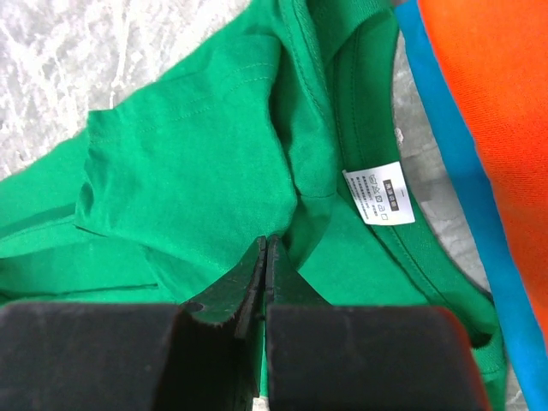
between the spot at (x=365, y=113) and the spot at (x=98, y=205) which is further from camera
I'd go with the spot at (x=98, y=205).
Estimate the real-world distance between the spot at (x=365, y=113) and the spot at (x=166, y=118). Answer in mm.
~118 mm
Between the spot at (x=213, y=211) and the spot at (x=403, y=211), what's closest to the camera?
The spot at (x=403, y=211) is closer.
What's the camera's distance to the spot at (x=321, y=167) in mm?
Roughly 155 mm from the viewpoint.
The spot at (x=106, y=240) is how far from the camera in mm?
Somewhere near 299 mm.
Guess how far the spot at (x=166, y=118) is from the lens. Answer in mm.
Estimated at 203 mm.
